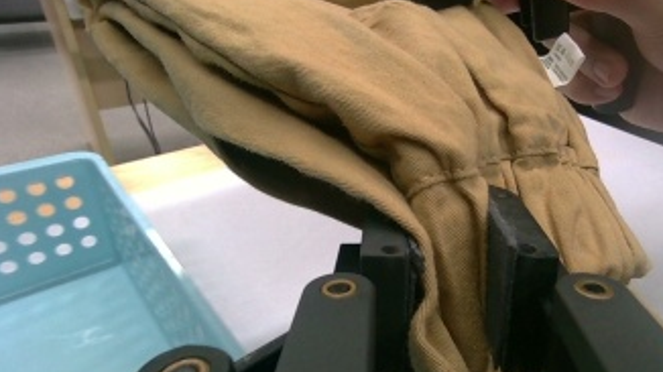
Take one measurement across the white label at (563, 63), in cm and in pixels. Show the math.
Actual size ≈ 2.1 cm
Endpoints: (549, 49), (575, 75)
Size in pixels = √((575 - 549)² + (75 - 49)²) = 37 px
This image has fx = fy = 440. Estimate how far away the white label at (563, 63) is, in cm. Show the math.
Distance = focal length · actual size / size in pixels = 440 · 2.1 / 37 = 25.0 cm
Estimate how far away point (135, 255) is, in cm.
26.2
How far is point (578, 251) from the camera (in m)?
0.125
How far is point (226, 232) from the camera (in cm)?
36.0
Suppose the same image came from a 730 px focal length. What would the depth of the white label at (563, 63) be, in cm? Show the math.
Distance = focal length · actual size / size in pixels = 730 · 2.1 / 37 = 41.4 cm
